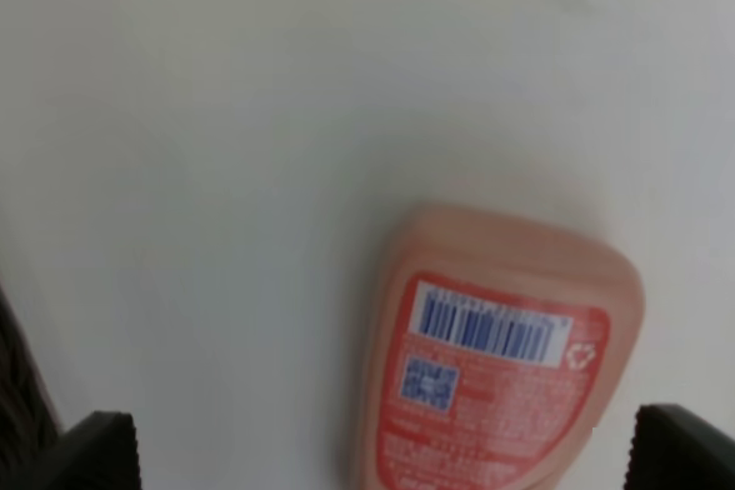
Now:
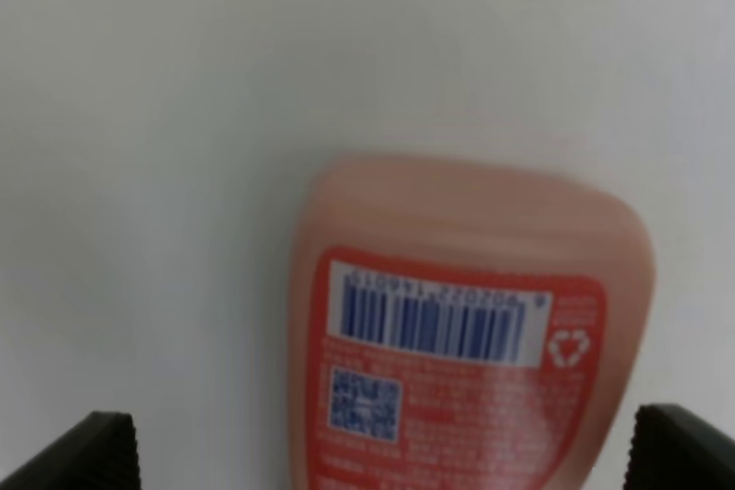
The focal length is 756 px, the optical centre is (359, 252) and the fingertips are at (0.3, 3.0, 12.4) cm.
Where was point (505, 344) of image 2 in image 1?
[536, 349]
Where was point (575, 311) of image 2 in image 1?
[588, 332]
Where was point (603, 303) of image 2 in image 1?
[607, 327]
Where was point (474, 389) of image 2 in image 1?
[510, 379]
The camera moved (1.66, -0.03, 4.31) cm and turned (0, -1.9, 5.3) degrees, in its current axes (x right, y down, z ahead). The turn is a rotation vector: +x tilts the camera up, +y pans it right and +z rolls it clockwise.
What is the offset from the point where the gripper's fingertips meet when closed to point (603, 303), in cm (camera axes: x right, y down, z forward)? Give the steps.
In image 1: (607, 327)
Lens distortion: too large to triangulate
Depth by eye ≈ 12.0 cm
Right of the camera = (x - centre x) · depth / focal length = (603 - 359) · 12.0 / 756 = 3.9 cm
Down from the camera = (y - centre y) · depth / focal length = (303 - 252) · 12.0 / 756 = 0.8 cm
From the fingertips = (right, down, depth) - fingertips = (3.9, 0.8, 12.0) - (0.3, 3.0, 12.4) = (3.6, -2.2, -0.4) cm
Between the fingers? no
